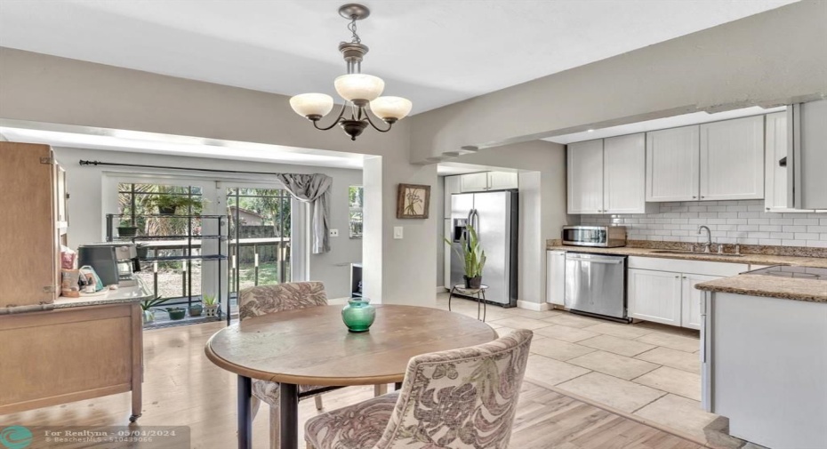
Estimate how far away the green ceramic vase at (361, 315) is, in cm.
183.7
